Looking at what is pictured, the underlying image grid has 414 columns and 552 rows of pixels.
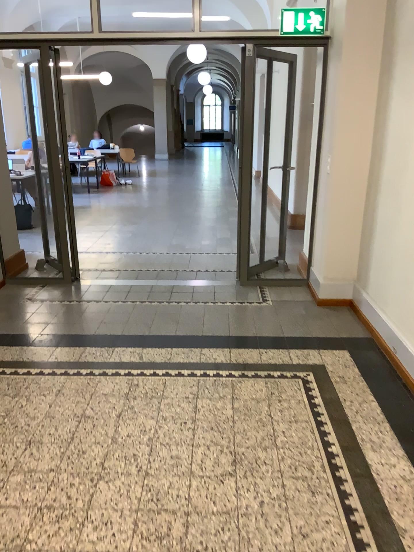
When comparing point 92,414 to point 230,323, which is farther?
point 230,323

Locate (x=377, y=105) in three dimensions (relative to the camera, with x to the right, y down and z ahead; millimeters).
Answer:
(1255, -1204, 3367)

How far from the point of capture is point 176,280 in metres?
4.52

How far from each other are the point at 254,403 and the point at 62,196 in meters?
3.04

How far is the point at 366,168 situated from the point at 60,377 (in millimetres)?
2702

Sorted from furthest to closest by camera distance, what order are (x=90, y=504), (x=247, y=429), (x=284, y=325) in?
(x=284, y=325) > (x=247, y=429) > (x=90, y=504)

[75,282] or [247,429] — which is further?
[75,282]

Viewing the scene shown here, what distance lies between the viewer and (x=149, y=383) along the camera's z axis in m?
2.77

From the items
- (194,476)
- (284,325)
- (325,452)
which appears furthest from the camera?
(284,325)

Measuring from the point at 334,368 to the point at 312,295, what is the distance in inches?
50.4

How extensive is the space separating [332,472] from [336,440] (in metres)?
0.23

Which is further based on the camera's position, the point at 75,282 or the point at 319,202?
the point at 75,282

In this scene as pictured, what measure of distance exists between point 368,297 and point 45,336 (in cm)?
245

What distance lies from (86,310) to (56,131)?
168 cm

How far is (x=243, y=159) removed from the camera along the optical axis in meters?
4.08

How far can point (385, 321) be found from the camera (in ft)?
10.3

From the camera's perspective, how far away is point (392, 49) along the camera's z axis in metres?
3.09

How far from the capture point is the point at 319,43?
390 cm

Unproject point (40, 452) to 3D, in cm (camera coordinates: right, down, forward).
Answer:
(-78, 87, 217)

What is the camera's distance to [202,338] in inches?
131

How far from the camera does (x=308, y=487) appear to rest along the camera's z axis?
1975mm

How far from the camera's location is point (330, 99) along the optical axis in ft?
12.0

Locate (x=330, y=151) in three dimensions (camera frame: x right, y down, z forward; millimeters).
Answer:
(997, -959, 3701)
